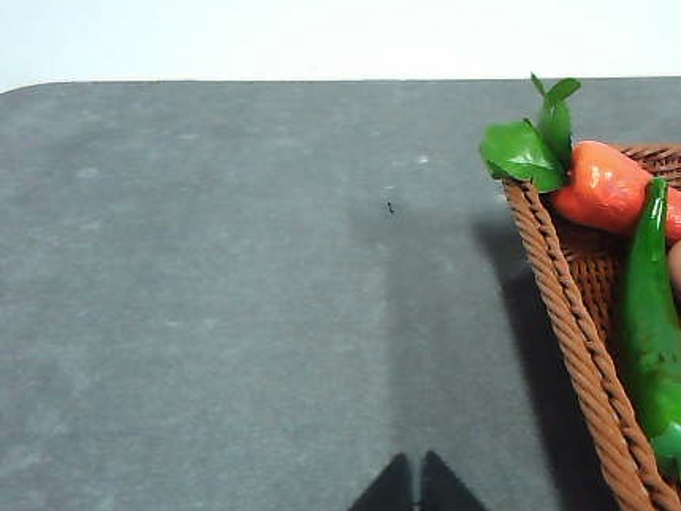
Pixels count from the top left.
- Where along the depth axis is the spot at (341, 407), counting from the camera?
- 31.2 cm.
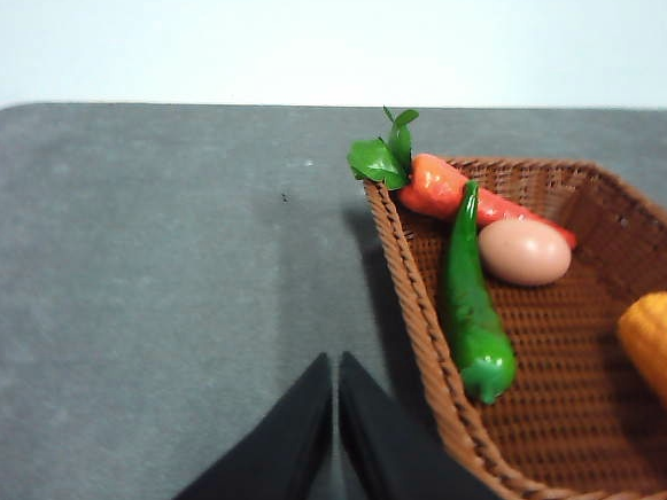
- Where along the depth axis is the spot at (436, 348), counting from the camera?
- 22.4 cm.
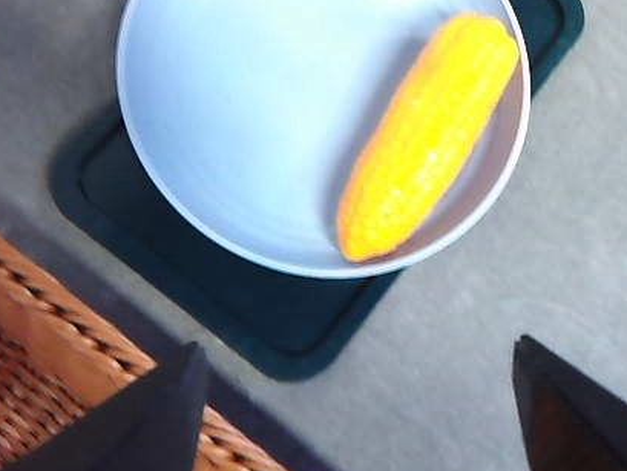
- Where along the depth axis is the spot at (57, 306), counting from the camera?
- 27.9 cm.
